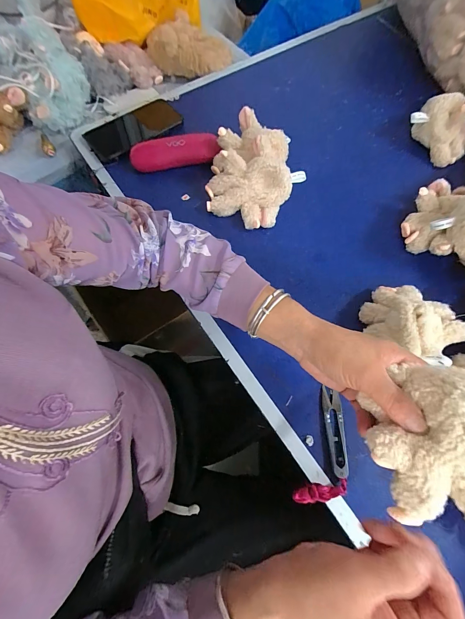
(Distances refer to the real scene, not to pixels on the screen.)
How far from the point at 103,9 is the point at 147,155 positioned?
293 mm

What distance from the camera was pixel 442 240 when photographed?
0.408m

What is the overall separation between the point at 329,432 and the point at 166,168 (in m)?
0.466

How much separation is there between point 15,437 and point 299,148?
575 mm

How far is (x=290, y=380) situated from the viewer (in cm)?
37.1

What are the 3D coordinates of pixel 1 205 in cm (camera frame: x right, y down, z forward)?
(-16.9, -7.6, 21.0)

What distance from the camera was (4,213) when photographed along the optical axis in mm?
211

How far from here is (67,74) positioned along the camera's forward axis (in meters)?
0.499

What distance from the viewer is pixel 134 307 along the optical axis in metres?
0.923

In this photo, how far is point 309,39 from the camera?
2.101 feet

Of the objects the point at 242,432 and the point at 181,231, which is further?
the point at 242,432

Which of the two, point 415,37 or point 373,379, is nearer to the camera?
point 373,379

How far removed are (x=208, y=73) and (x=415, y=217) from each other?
0.473 m

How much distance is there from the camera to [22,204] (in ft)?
0.742

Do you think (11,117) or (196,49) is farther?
(196,49)

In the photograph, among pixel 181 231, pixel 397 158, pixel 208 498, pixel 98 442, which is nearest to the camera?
pixel 98 442

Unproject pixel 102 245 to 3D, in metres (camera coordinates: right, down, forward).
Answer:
(-0.125, -0.062, 0.277)

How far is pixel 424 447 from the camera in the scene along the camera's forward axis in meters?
0.215

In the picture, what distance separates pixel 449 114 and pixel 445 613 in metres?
0.651

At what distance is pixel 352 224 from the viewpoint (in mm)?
471

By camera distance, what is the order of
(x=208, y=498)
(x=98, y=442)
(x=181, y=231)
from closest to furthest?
1. (x=98, y=442)
2. (x=181, y=231)
3. (x=208, y=498)

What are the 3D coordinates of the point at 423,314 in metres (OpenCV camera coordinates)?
(0.224, 0.006, 0.338)

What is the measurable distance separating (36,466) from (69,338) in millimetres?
103
